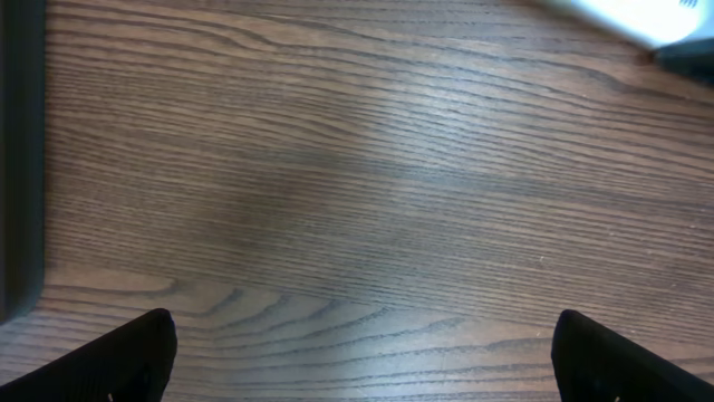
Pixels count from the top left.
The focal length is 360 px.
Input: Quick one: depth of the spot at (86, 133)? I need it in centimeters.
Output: ~21.8 cm
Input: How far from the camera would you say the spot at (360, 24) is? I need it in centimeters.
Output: ~20.4 cm
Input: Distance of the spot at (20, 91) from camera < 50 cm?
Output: yep
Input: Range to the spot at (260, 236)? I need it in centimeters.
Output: ~22.6 cm
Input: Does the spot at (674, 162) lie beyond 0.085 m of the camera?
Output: yep
